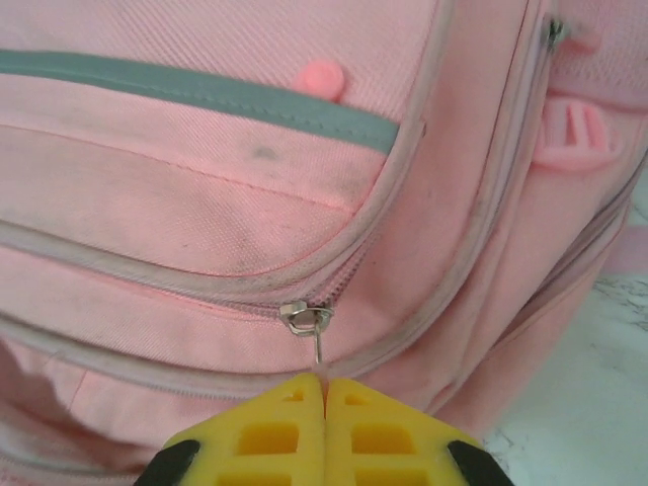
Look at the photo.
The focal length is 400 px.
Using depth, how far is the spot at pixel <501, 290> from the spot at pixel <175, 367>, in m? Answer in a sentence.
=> The distance separating the spot at pixel <501, 290> and the spot at pixel <175, 367> is roughly 0.118 metres.
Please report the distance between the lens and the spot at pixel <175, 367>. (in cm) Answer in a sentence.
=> The range from the camera to the spot at pixel <175, 367> is 13.2 centimetres.
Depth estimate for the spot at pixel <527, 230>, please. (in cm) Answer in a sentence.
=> The z-distance from the camera to the spot at pixel <527, 230> is 14.4 centimetres.
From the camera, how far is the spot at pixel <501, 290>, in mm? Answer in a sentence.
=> Seen from the camera, the spot at pixel <501, 290> lies at a depth of 144 millimetres.
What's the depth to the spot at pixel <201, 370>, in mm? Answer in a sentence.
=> The estimated depth of the spot at pixel <201, 370> from the camera is 131 millimetres.
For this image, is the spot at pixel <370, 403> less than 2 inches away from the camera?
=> no
